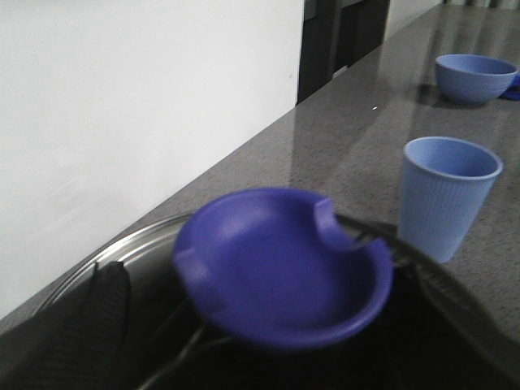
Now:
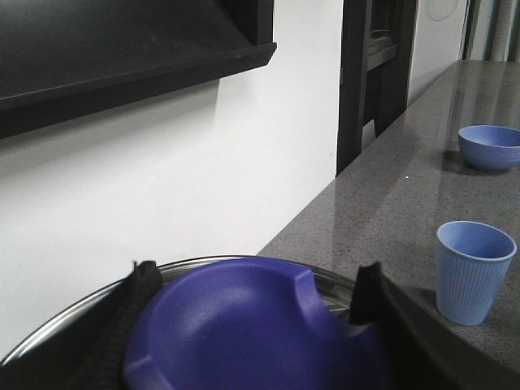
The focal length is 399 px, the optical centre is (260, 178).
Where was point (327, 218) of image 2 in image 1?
[280, 146]
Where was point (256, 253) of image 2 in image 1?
[190, 181]
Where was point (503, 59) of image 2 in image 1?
[484, 5]
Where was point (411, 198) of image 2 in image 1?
[378, 129]
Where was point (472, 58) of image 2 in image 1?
[453, 2]
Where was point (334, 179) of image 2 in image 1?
[293, 107]
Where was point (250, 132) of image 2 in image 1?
[172, 12]
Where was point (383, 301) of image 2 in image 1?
on the gripper
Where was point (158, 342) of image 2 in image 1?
on the gripper
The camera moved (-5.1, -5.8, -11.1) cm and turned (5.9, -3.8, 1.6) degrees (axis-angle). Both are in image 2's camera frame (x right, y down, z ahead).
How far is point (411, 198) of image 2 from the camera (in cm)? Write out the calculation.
In image 1: (378, 129)
Lens distortion: small
Corrected for the turn = (378, 129) rotated by (-5.9, 3.8, -1.6) degrees = (405, 166)
Disparity in y = 166 - 198 = -32 px
Pixels from centre = 166 - 178 = -12 px
Depth = (focal length × move down - pixels from centre × move ahead) / disparity = (399 × (-5.8) - (-12) × (-11.1)) / (-32) = (-2314.2 - 133.2) / (-32) = -2447.4 / (-32) = 76.5 cm
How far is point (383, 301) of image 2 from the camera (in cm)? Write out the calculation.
In image 1: it moves with the camera, so can't triangulate
Depth by eye ≈ 9.1 cm
